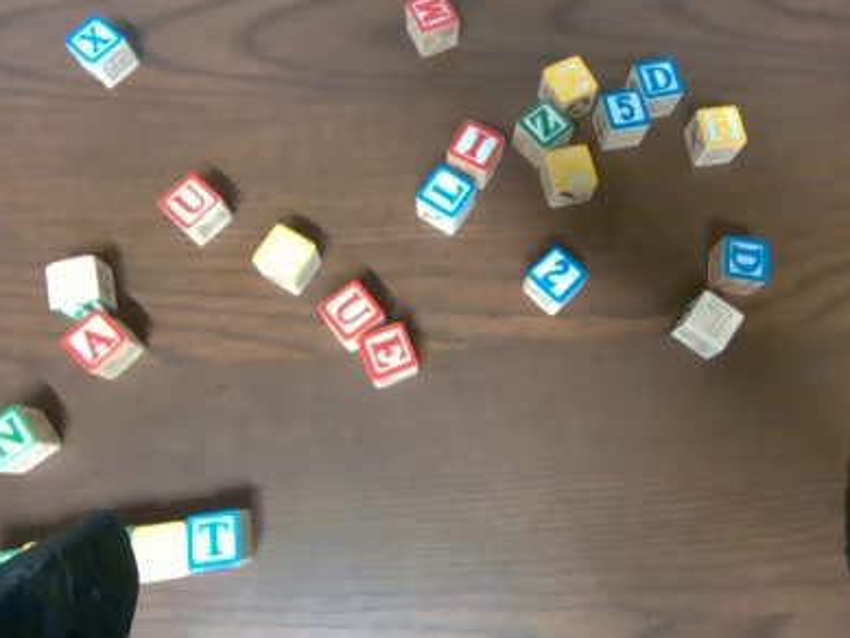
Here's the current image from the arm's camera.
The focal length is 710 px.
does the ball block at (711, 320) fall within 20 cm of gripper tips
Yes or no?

No

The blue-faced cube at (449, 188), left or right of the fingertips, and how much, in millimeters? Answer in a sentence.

The arm's lateral step to align the jaws with the blue-faced cube at (449, 188) is 22 mm left.

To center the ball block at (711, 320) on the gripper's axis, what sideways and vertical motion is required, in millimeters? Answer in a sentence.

To line the gripper up with the ball block at (711, 320) in its own frame, it should move 148 mm right and 130 mm down.

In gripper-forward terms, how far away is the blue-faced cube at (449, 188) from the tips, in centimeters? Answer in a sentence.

Along where the gripper points, the separation between its tips and the blue-faced cube at (449, 188) is 38.9 cm.

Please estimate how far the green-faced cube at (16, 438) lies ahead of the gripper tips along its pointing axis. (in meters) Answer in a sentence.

The forward distance from the fingertips along the gripper's axis to the green-faced cube at (16, 438) is 0.269 m.

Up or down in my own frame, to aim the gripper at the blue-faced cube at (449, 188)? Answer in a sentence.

To aim directly at the blue-faced cube at (449, 188), the end effector must shift, in its own frame, down.

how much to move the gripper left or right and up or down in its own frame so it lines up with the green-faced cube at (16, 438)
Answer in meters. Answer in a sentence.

Aligning the claw with the green-faced cube at (16, 438) in gripper coordinates takes 0.273 m left and 0.173 m down.

